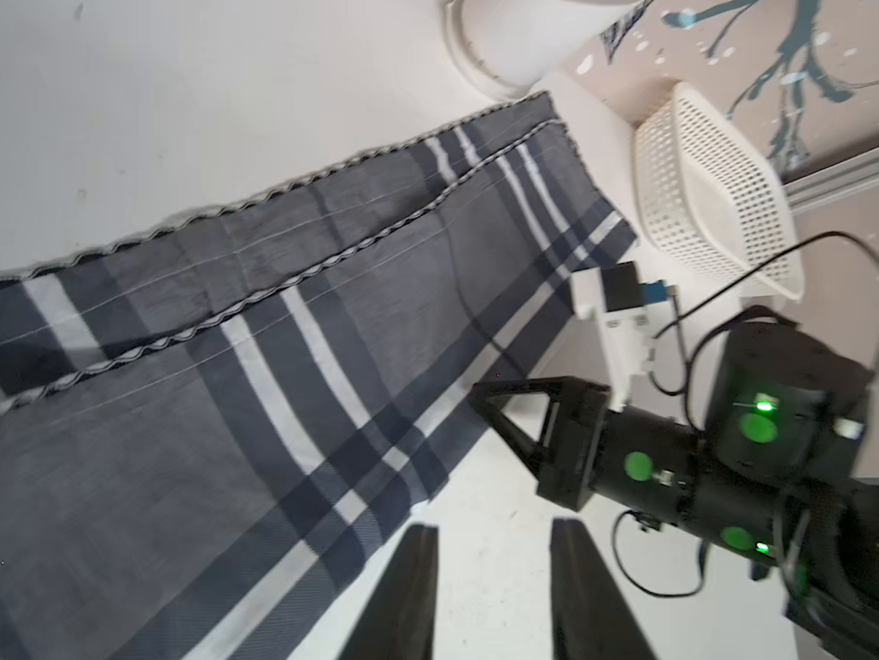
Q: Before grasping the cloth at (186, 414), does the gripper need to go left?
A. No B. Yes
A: B
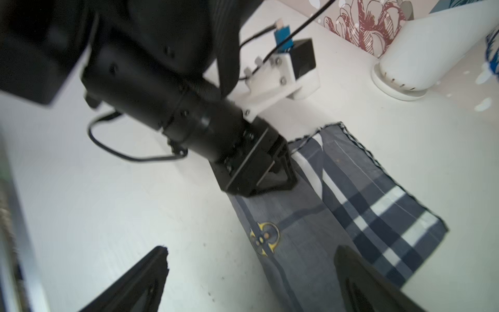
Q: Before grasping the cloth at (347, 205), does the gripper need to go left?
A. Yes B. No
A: B
